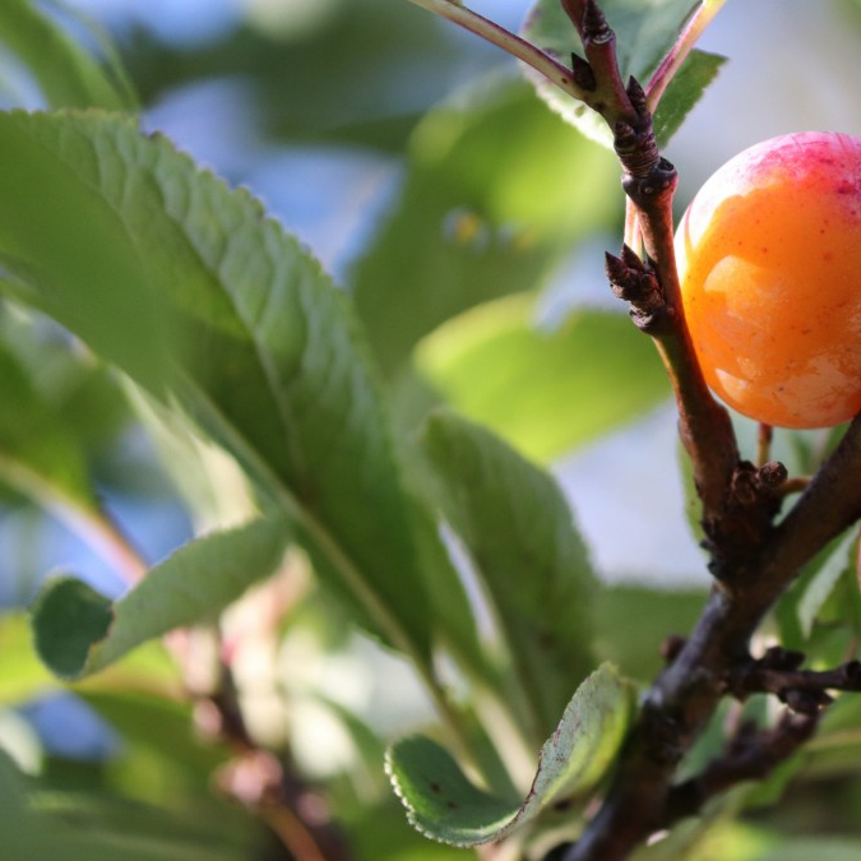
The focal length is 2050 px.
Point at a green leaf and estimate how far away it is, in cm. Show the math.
Position in the image: (519, 556)
Edges: (445, 410), (572, 694)
Size in the image = √((572 − 445)² + (694 − 410)²) = 311 px
Real size ≈ 4.0 cm
Depth = focal length × real size ÷ size in the image = 2050 × 4.0 ÷ 311 = 26.4 cm
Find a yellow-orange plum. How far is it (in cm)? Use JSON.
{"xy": [810, 273], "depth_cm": 20.9}
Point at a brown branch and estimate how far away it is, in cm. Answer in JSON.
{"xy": [825, 680], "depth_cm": 22.8}
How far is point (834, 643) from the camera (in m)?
0.26
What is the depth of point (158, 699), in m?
0.34
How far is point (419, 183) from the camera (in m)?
0.35
